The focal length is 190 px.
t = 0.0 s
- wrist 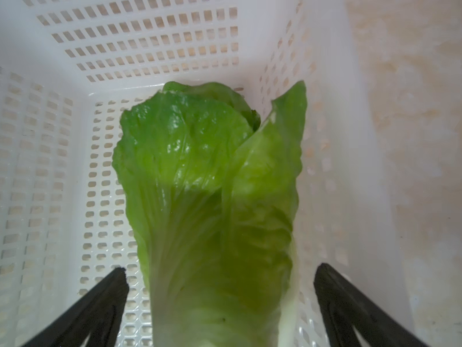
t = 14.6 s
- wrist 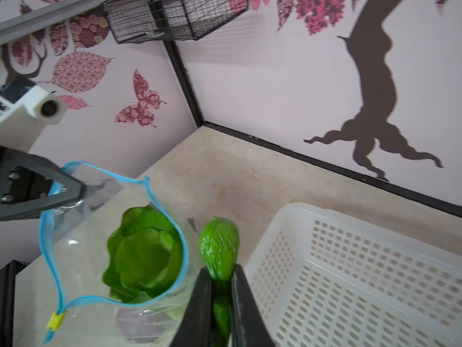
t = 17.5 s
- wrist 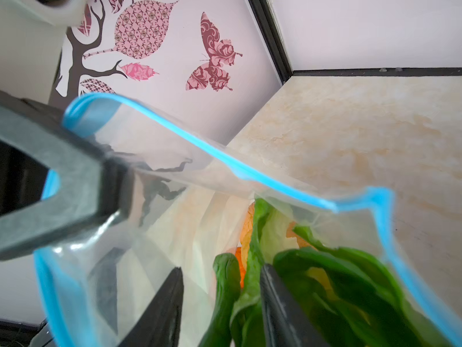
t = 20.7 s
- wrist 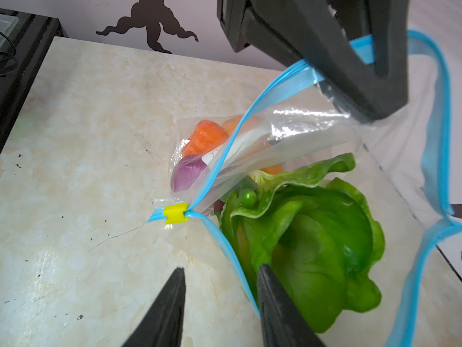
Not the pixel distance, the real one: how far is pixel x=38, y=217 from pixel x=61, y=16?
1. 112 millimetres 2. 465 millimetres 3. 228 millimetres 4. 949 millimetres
2.
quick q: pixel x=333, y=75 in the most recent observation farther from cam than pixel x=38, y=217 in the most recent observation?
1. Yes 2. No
2.
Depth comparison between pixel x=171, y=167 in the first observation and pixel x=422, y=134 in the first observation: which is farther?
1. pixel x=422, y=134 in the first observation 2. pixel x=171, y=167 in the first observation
1.
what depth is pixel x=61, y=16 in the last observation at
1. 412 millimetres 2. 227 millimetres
1.
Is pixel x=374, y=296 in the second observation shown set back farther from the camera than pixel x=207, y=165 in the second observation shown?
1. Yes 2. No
2.
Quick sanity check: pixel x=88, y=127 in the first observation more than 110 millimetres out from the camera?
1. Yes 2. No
1.
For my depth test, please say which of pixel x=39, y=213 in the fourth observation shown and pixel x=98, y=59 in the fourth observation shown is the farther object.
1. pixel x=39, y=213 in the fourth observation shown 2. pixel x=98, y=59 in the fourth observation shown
2.
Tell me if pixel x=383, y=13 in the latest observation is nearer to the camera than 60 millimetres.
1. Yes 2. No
2.
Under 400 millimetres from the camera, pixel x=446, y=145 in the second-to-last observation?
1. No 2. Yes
2.
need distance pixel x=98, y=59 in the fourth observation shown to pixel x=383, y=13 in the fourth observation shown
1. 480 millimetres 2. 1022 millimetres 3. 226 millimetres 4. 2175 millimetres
1.
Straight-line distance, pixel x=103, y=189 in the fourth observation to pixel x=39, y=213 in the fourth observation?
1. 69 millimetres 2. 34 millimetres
1.
